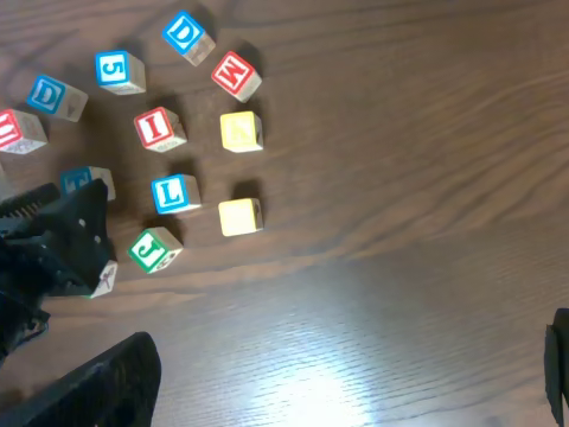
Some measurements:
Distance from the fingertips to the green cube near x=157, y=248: 306 mm.
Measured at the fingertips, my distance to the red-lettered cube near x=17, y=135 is 411 mm.
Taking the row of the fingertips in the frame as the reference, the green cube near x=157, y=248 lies above it.
